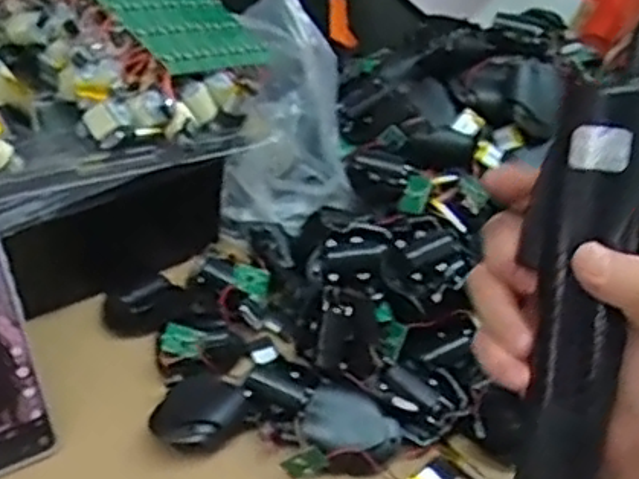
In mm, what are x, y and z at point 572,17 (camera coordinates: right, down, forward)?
(273, -239, 940)

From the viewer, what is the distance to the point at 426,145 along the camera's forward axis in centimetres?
68.3

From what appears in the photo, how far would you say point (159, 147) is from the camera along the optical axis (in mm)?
542

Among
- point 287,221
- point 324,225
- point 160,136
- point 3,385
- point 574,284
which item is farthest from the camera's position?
point 287,221

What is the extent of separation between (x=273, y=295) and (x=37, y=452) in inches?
7.60

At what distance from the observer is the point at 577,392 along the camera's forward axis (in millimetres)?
357

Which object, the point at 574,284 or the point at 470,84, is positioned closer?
the point at 574,284

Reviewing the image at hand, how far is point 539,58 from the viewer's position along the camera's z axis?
0.738m

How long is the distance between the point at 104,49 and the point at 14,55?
0.232 feet

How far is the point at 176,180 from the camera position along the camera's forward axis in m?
0.624

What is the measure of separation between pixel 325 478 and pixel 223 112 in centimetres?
24.3

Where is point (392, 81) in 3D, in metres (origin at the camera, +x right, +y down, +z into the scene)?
(0.065, -0.140, 0.766)

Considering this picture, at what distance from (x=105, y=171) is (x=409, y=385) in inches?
9.23

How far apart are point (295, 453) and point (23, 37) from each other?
0.317 metres

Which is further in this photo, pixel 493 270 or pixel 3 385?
pixel 3 385

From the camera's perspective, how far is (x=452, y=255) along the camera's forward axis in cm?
57.5

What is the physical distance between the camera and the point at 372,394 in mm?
546

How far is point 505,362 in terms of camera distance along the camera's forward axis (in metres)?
0.373

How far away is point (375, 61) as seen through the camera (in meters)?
0.793

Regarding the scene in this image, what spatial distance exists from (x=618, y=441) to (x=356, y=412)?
0.192 metres

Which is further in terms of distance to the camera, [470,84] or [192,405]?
[470,84]

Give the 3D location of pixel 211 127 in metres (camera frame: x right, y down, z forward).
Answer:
(-0.071, -0.073, 0.562)

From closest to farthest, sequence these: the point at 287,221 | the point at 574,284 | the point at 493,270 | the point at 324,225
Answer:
the point at 574,284 → the point at 493,270 → the point at 324,225 → the point at 287,221
